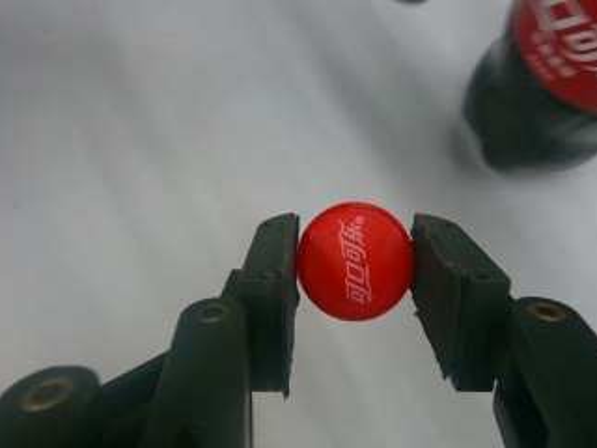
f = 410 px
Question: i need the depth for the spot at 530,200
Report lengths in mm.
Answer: roughly 179 mm

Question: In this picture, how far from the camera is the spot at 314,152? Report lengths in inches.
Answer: roughly 7.6 in

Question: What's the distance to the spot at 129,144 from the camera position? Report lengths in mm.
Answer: roughly 203 mm

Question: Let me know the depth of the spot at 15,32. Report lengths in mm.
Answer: roughly 223 mm

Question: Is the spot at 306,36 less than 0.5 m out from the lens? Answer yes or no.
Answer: yes

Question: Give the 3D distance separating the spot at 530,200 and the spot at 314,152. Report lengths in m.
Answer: roughly 0.102 m

